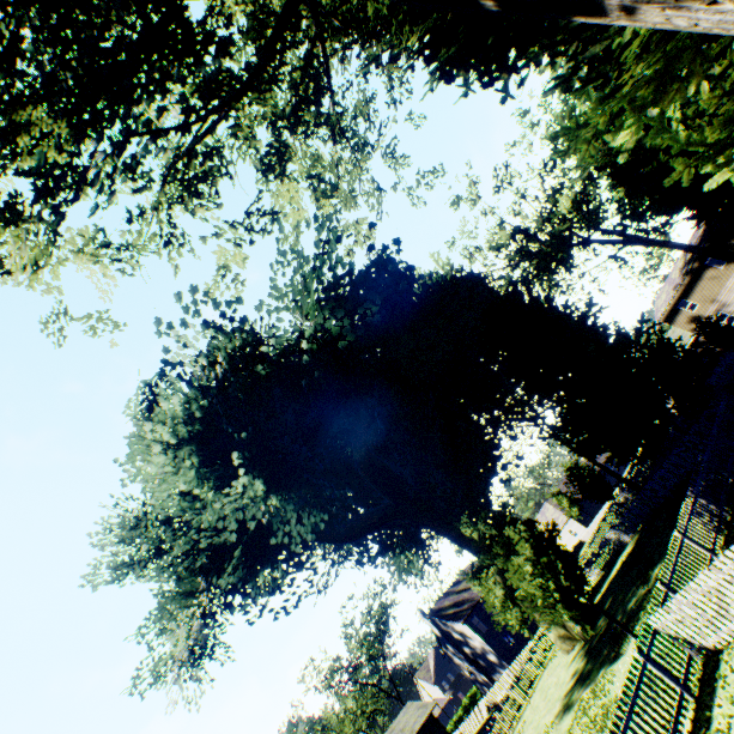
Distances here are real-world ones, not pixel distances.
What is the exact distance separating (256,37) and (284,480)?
1829 cm

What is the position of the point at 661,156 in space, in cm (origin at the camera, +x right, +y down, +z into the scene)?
(1499, -1072, 1942)

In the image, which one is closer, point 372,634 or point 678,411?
point 678,411

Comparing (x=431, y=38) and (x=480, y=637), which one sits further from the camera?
(x=480, y=637)

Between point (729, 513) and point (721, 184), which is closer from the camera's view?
point (729, 513)

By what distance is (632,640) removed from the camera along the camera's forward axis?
48.6ft

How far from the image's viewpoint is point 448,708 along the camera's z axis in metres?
77.4

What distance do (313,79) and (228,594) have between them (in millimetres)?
35368

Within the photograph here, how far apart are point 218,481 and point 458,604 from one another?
4586 cm

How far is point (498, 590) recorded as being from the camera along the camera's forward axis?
28.7 metres

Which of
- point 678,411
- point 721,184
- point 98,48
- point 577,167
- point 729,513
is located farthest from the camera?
point 678,411

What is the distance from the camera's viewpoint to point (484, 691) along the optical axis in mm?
50419

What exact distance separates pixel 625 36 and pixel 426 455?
20496mm

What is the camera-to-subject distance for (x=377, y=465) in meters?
25.1

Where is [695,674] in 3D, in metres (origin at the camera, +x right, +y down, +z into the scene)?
(8.20, 7.70, 9.45)

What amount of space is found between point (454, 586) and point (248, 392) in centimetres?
4868

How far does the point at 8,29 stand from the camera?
4443mm

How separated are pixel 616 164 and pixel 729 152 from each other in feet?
47.9

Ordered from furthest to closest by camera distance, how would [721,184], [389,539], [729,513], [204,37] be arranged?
1. [389,539]
2. [721,184]
3. [729,513]
4. [204,37]

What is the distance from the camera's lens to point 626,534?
2959 cm

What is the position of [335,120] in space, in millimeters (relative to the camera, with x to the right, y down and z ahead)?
(-1018, -8012, 12516)

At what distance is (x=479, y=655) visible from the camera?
48.5 metres

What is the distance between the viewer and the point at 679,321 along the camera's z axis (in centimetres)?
4282
